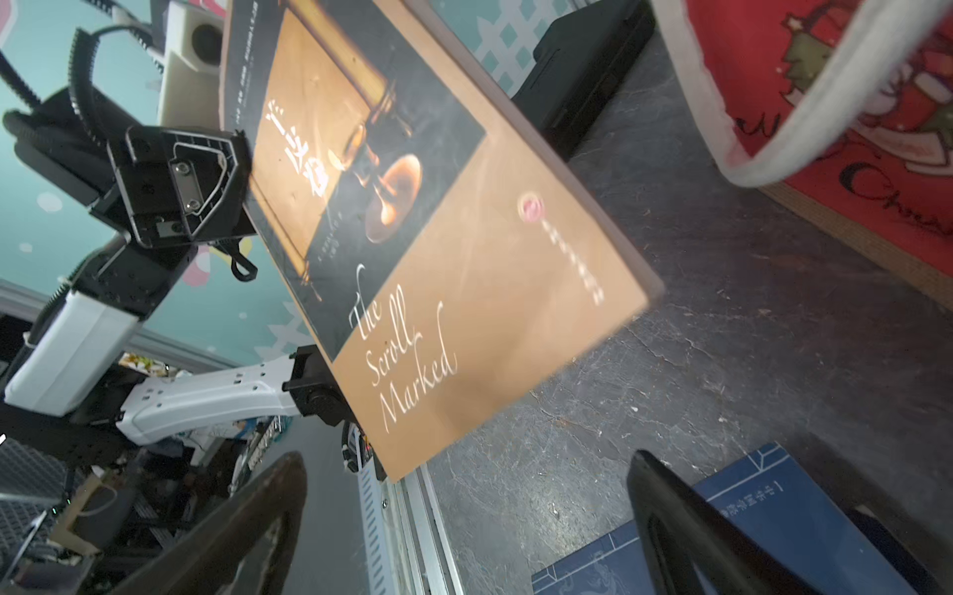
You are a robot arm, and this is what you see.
Determine the displacement, expressed in the gripper frame, that brings the fingertips to the blue book. 16.0 centimeters right, 8.7 centimeters down and 5.5 centimeters forward
